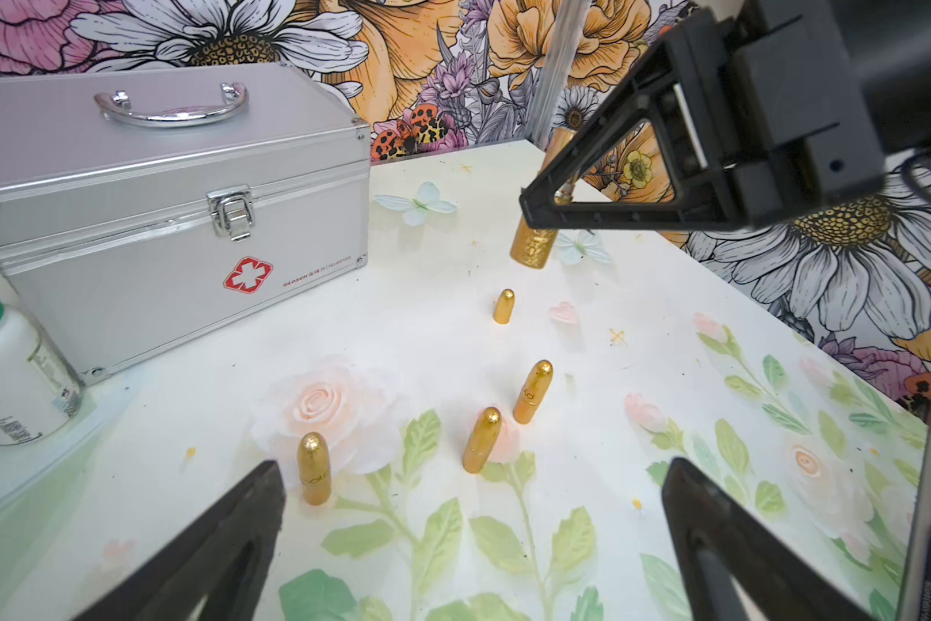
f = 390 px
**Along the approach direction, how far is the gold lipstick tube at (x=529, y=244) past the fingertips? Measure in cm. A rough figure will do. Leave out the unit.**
10

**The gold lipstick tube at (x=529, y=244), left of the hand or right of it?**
right

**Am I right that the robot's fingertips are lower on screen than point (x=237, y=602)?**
no

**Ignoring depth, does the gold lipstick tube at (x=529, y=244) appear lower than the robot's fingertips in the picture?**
no

